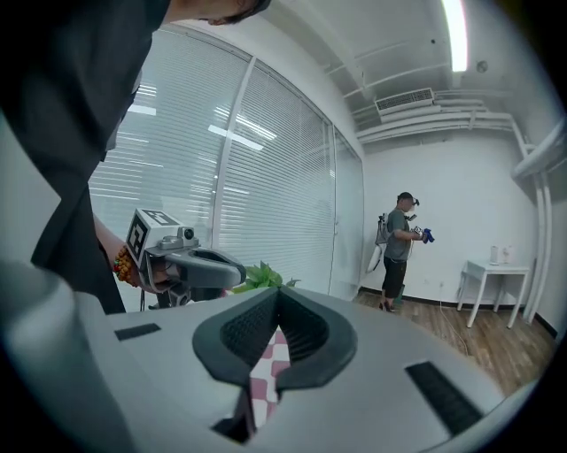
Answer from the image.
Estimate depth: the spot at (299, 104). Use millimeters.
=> 921
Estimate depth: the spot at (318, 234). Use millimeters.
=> 1081
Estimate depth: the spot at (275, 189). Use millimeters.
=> 769
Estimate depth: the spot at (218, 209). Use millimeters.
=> 554
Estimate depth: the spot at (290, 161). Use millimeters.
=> 848
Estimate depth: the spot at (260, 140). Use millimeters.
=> 689
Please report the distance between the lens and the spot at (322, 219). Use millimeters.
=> 1116
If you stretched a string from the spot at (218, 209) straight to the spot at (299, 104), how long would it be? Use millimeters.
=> 1117
